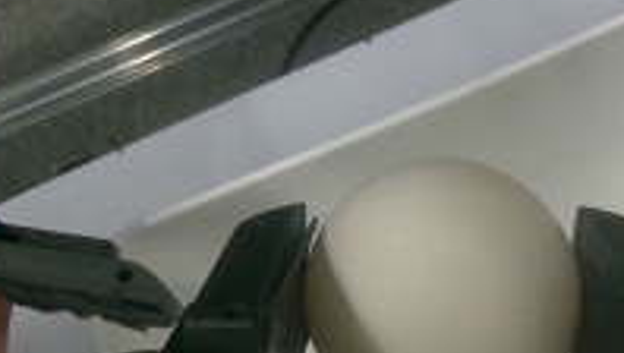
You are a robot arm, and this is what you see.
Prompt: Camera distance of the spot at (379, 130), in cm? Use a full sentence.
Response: The depth of the spot at (379, 130) is 20.1 centimetres.

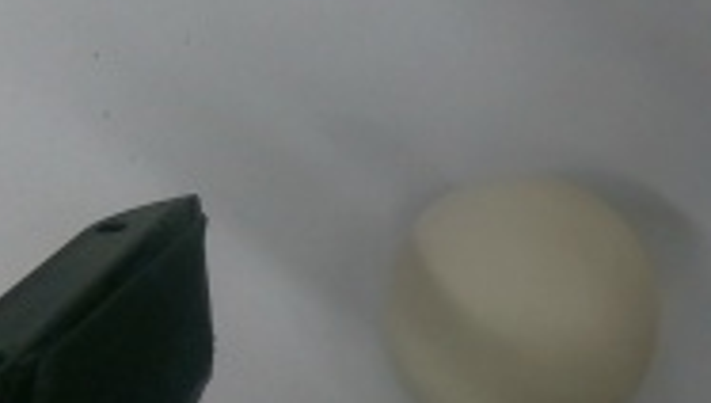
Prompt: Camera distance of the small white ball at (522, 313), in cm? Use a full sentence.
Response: The depth of the small white ball at (522, 313) is 13.7 centimetres.

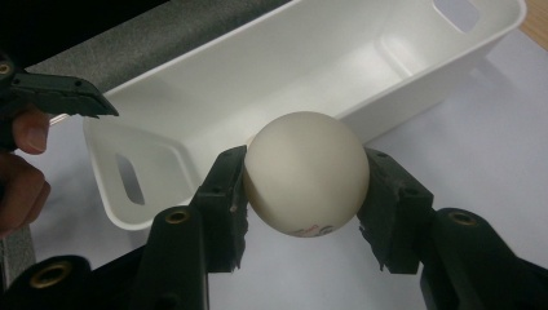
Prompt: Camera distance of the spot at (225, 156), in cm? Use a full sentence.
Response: The depth of the spot at (225, 156) is 10.1 centimetres.

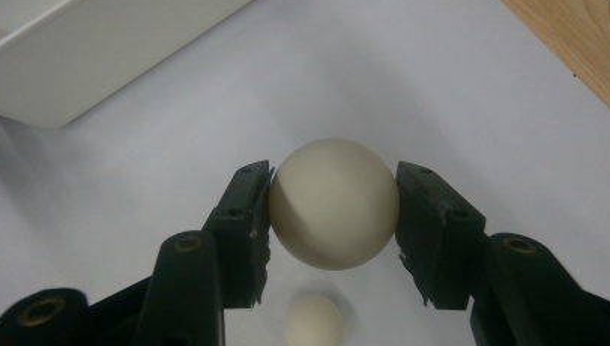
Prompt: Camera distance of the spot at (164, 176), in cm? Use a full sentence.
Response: The depth of the spot at (164, 176) is 25.3 centimetres.

